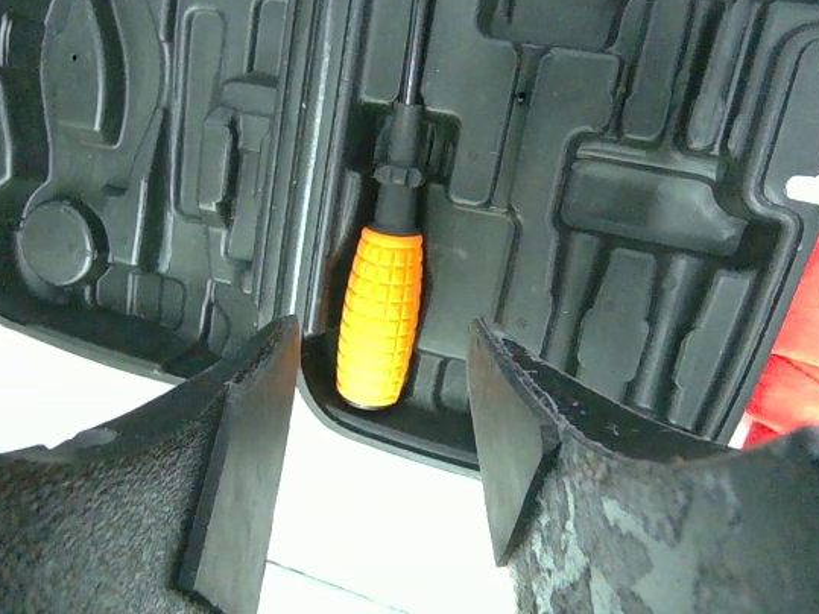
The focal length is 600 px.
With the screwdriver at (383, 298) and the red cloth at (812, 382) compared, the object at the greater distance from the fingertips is the red cloth.
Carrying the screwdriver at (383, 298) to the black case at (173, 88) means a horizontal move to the left in the frame.
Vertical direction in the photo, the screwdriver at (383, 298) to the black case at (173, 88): up.
